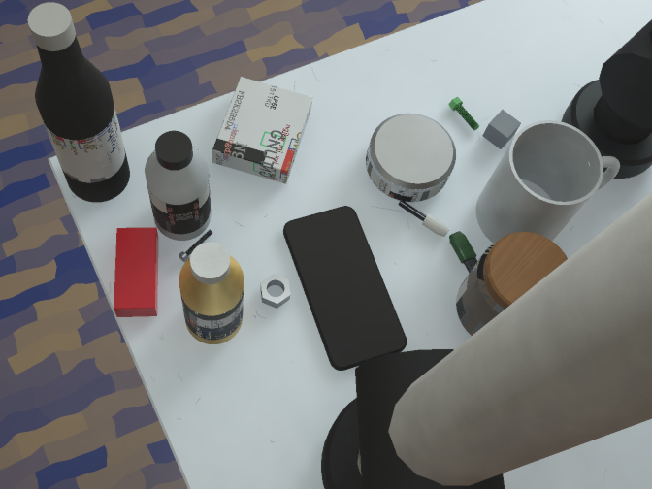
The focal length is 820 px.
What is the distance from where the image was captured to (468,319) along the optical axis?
2.440 ft

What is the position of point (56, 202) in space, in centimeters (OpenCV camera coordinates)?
(-48.0, -7.5, 145.9)

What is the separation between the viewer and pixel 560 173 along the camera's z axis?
2.600 feet

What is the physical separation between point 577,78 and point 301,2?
91.7 cm

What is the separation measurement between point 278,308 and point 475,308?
0.177 meters

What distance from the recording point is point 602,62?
2.975ft

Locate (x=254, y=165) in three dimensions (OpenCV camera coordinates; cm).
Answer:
(-6.8, -7.6, 78.9)

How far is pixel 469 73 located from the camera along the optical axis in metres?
0.883

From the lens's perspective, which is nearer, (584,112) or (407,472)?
(407,472)

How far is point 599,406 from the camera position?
34.2 centimetres

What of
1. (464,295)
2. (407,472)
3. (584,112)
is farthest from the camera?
(584,112)

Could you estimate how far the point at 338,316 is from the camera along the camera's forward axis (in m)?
0.749

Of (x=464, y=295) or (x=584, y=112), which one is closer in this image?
(x=464, y=295)

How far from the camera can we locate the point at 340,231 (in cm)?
78.4

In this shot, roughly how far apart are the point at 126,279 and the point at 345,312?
0.652ft

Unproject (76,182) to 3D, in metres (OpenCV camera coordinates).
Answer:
(-0.228, -0.056, 0.748)

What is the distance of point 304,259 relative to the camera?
2.520 feet

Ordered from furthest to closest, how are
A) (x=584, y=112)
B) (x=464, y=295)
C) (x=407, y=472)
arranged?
(x=584, y=112)
(x=464, y=295)
(x=407, y=472)

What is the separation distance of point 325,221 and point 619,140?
30.4cm

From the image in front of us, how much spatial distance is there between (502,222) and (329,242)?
6.36 inches

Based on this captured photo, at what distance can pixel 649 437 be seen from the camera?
2.437 ft

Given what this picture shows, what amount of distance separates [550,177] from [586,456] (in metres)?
0.264
